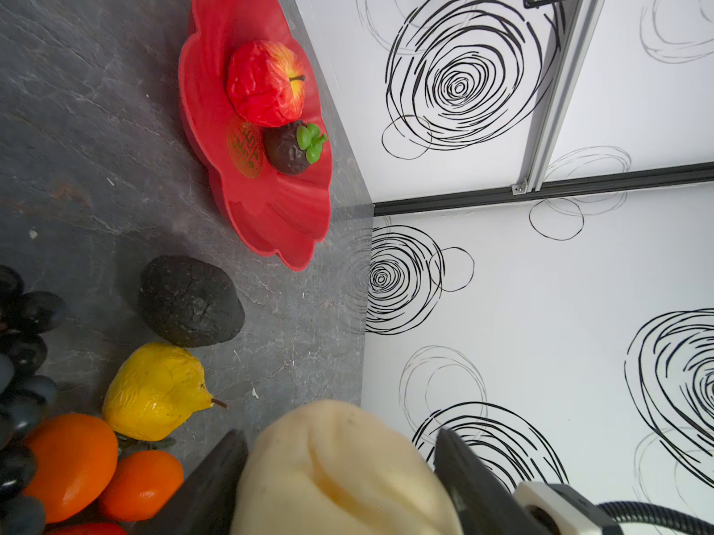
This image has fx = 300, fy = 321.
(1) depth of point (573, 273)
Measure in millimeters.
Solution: 726
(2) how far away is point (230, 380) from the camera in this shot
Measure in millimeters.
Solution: 281
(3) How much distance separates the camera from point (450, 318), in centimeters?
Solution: 75.8
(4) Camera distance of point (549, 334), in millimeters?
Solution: 687
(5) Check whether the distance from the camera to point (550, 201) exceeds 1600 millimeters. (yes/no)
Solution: no
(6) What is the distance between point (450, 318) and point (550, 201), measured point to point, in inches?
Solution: 15.6
